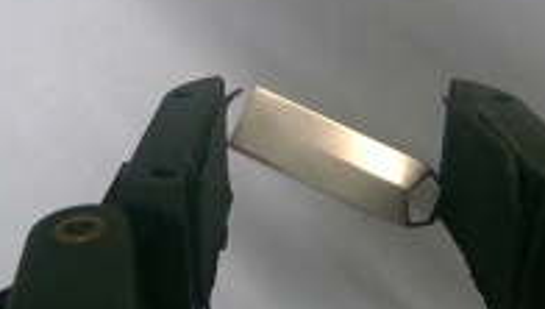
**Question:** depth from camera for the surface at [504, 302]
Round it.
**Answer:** 3 inches

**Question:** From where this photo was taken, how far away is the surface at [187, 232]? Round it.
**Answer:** 3 inches

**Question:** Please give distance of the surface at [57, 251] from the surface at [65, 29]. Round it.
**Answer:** 4 inches

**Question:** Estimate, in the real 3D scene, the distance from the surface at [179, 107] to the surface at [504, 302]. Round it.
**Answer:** 2 inches

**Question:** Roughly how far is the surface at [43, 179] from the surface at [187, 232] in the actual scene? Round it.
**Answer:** 4 inches

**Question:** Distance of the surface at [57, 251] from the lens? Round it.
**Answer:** 3 inches

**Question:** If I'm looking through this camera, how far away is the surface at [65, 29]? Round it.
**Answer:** 6 inches

